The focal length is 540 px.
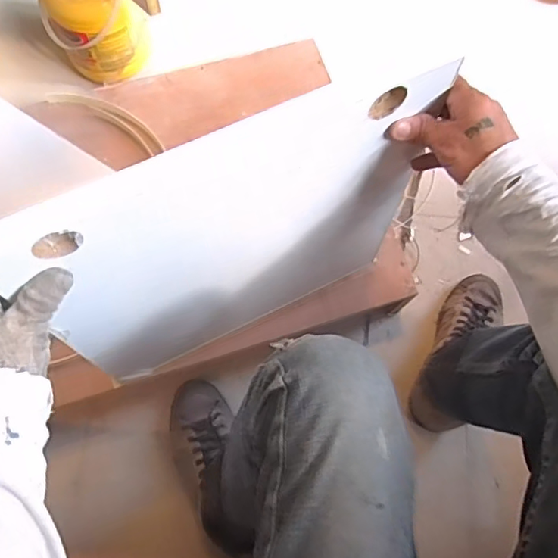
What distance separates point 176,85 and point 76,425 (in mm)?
572

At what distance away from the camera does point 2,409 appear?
14.02 inches

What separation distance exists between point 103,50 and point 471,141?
73.6 cm

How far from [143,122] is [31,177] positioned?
191 millimetres

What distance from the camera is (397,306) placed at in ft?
2.925

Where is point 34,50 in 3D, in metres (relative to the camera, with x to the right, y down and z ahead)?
(-0.481, -0.450, 1.052)

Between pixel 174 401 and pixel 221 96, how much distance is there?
49.8cm

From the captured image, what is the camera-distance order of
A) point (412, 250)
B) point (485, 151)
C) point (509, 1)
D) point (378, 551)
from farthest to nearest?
point (509, 1), point (412, 250), point (485, 151), point (378, 551)

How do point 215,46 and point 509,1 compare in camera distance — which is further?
point 215,46

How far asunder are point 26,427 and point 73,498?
0.533 metres

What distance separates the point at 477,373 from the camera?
0.628 meters

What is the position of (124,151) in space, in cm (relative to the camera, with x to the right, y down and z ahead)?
(-23.9, -19.8, 82.9)

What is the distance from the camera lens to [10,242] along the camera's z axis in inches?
14.24

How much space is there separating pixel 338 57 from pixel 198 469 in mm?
1359

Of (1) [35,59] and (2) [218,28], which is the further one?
(2) [218,28]

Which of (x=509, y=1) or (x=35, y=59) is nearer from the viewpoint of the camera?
(x=35, y=59)

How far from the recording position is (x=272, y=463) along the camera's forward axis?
397 mm

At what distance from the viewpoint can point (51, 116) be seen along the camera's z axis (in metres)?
0.840

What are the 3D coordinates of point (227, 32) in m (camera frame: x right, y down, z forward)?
(-0.161, -0.770, 1.681)

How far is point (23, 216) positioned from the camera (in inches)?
14.15

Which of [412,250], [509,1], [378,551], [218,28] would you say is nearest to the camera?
[378,551]

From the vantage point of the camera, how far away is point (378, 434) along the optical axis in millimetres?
387

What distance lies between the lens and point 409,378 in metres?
0.910
